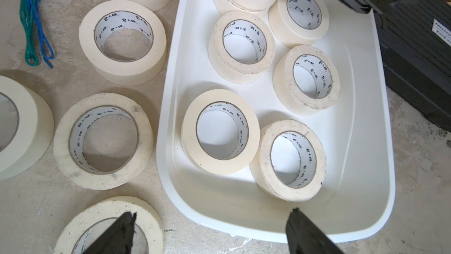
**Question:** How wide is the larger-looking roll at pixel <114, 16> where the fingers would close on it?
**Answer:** 4.5 inches

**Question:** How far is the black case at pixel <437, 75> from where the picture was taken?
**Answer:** 14.4 inches

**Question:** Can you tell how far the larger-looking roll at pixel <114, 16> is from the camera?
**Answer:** 11.2 inches

